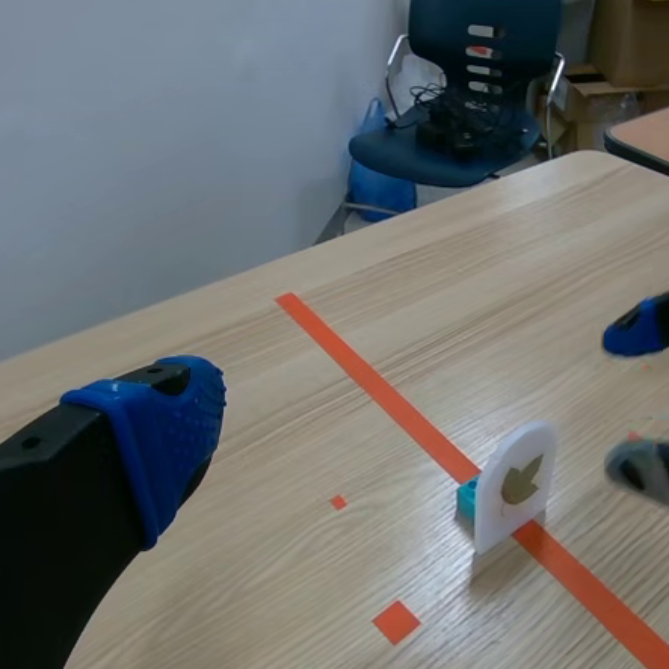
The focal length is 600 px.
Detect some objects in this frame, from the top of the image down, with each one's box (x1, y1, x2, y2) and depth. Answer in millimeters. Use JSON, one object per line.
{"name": "black cable bundle", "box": [388, 83, 521, 160], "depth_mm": 1667}
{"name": "blue plastic bag", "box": [349, 98, 417, 222], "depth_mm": 2141}
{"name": "white rounded plastic sign", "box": [474, 421, 557, 554], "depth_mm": 347}

